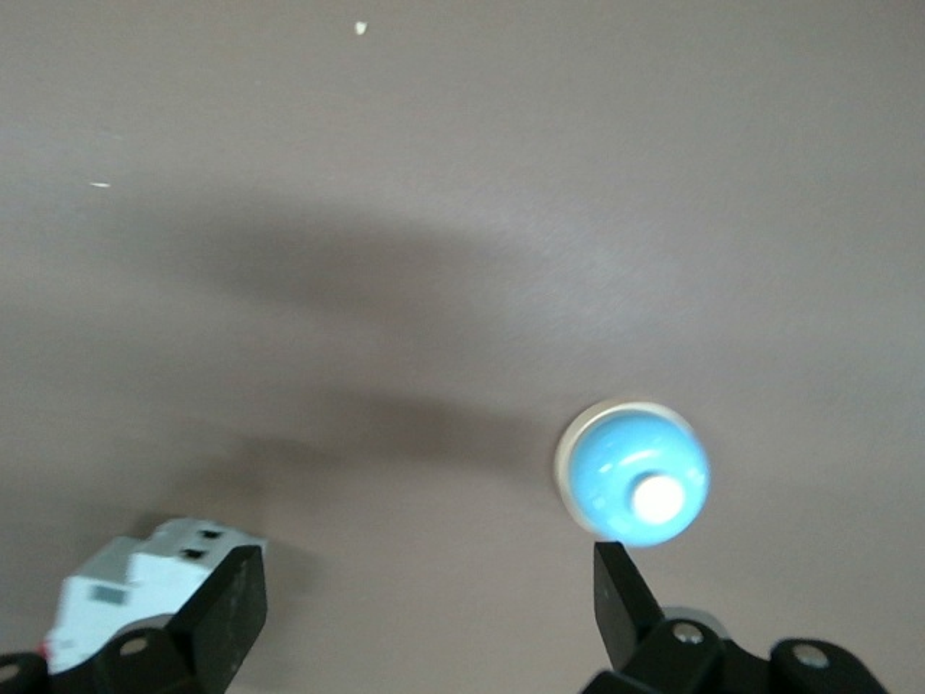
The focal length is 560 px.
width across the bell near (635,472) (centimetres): 6.5
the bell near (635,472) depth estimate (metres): 0.225
